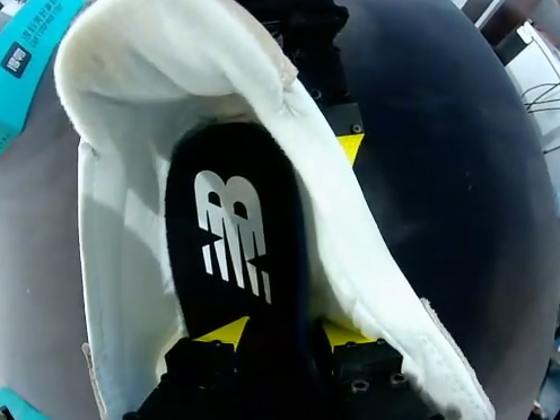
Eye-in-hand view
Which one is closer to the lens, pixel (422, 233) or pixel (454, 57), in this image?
pixel (422, 233)
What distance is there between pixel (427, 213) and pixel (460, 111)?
10.5 cm
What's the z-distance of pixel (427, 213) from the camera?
13.6 cm
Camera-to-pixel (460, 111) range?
14.7 cm
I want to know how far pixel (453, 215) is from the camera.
13.5 cm
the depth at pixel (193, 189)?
10.0 cm
